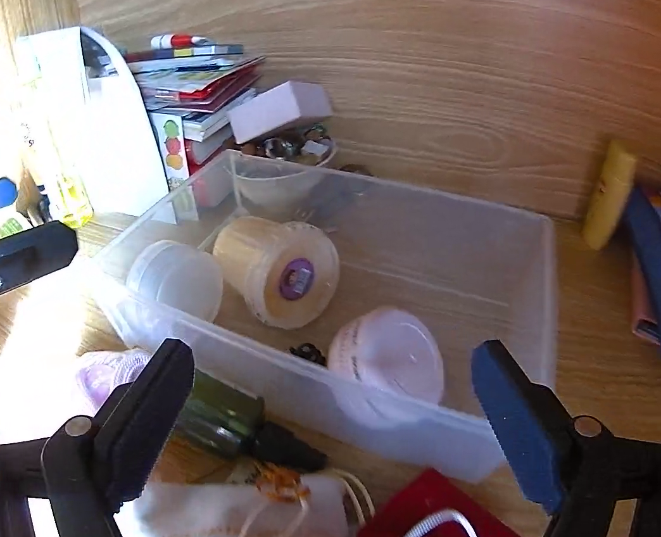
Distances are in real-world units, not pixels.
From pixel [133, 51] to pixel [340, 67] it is 0.27 metres.
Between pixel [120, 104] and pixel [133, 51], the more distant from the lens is pixel [133, 51].
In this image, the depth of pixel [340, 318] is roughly 0.27 metres.
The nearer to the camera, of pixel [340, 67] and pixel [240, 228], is pixel [240, 228].
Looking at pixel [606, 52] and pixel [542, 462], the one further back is pixel [606, 52].
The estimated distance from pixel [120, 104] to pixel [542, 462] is 0.36 metres.
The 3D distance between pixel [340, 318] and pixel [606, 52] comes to 0.33 metres.
